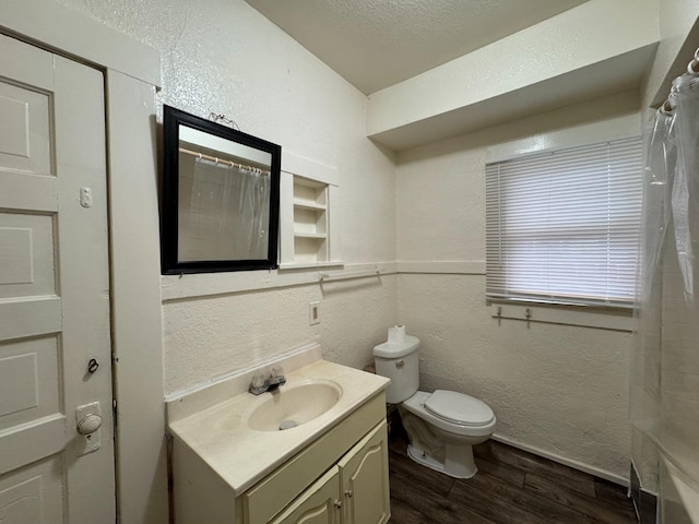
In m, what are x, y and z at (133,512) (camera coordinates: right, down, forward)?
(-0.71, 0.82, 0.90)

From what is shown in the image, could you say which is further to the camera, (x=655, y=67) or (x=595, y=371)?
(x=595, y=371)

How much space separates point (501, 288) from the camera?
1868mm

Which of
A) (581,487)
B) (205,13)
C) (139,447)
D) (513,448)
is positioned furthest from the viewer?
(513,448)

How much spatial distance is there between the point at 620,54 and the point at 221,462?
2.23m

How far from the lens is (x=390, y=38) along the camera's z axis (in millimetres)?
1490

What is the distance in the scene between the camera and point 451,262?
6.74 feet

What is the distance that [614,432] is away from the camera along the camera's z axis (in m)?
1.57

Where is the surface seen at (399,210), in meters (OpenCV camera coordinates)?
(0.42, -0.44, 2.32)

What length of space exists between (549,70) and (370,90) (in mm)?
1068

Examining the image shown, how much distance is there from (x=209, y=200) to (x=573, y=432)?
2.41 metres

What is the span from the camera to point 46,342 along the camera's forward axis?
0.77 m

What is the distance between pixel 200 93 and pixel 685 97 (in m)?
1.75

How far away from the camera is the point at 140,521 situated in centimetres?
91

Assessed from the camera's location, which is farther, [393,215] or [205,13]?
[393,215]

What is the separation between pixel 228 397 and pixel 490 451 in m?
1.76

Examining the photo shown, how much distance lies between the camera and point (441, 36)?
1.47m

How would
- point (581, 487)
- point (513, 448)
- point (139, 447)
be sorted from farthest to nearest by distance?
point (513, 448), point (581, 487), point (139, 447)

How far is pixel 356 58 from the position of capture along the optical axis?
64.7 inches

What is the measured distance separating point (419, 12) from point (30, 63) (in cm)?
151

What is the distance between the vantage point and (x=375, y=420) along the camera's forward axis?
1238 mm

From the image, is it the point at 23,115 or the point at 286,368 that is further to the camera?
the point at 286,368

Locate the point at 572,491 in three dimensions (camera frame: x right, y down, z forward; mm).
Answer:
(1237, 1273, 1511)
